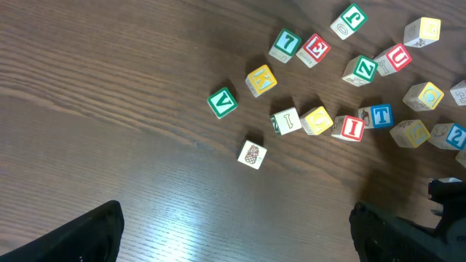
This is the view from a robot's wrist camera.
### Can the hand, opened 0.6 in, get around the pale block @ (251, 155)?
no

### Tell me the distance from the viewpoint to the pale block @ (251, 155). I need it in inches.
12.2

